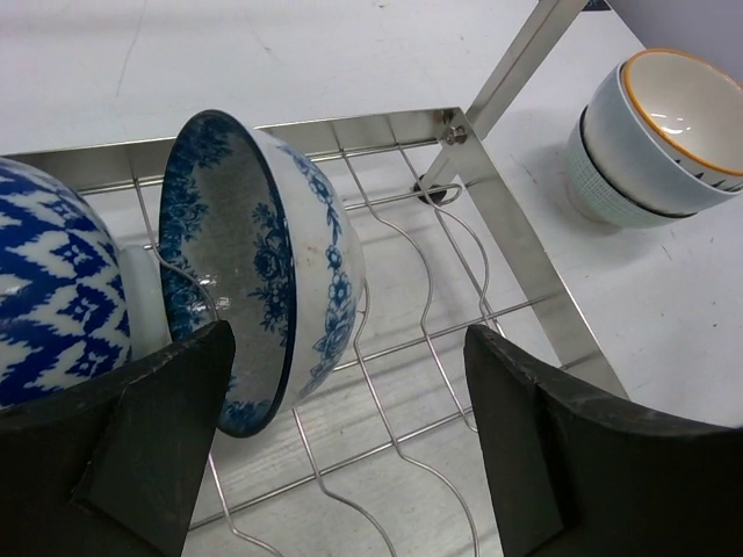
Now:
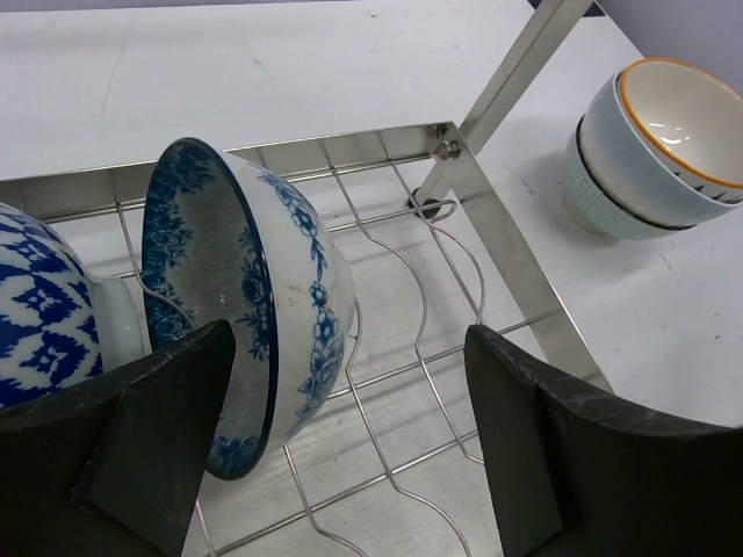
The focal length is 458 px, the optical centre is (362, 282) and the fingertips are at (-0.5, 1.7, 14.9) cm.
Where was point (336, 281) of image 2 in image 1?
[349, 247]
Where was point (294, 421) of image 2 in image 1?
[308, 380]
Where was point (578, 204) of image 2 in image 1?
[581, 193]
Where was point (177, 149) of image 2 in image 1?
[198, 122]
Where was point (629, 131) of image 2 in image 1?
[632, 119]
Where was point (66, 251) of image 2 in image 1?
[94, 214]
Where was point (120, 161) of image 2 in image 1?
[137, 138]
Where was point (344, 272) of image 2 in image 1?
[356, 243]
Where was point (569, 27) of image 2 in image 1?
[571, 19]
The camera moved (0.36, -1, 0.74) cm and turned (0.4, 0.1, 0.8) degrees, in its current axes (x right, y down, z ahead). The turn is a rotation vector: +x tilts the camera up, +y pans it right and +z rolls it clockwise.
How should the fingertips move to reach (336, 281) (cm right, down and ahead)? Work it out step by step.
In image 1: (349, 247)
Lens distortion: small
Corrected for the turn = (349, 247) rotated by (-0.4, -0.1, -0.8) degrees = (348, 250)
Parallax in y = 250 - 281 = -31 px
Pixels from centre = 250 - 282 = -32 px
Depth = (focal length * move down - pixels from centre * move ahead) / parallax = (458 * (-1) - (-32) * 0.74) / (-31) = (-458 - (-23.68)) / (-31) = -434.32 / (-31) = 14.0 cm
Right of the camera = (x - centre x) * depth / focal length = (336 - 362) * 14.0 / 458 = -0.8 cm
Down from the camera = (y - centre y) * depth / focal length = (281 - 282) * 14.0 / 458 = 0.0 cm
From the fingertips = (right, down, depth) - fingertips = (-0.8, 0.0, 14.0) - (-0.5, 1.7, 14.9) = (-0.3, -1.7, -0.9) cm
Between the fingers? no
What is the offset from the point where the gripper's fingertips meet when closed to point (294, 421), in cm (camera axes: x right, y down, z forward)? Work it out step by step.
In image 1: (308, 380)
Lens distortion: small
Corrected for the turn = (308, 380) rotated by (-0.4, -0.1, -0.8) degrees = (309, 384)
Parallax in y = 384 - 421 = -37 px
Pixels from centre = 384 - 282 = 102 px
Depth = (focal length * move down - pixels from centre * move ahead) / parallax = (458 * (-1) - 102 * 0.74) / (-37) = (-458 - 75.48) / (-37) = -533.48 / (-37) = 14.4 cm
Right of the camera = (x - centre x) * depth / focal length = (294 - 362) * 14.4 / 458 = -2.1 cm
Down from the camera = (y - centre y) * depth / focal length = (421 - 282) * 14.4 / 458 = 4.4 cm
From the fingertips = (right, down, depth) - fingertips = (-2.1, 4.4, 14.4) - (-0.5, 1.7, 14.9) = (-1.6, 2.7, -0.5) cm
Between the fingers? maybe
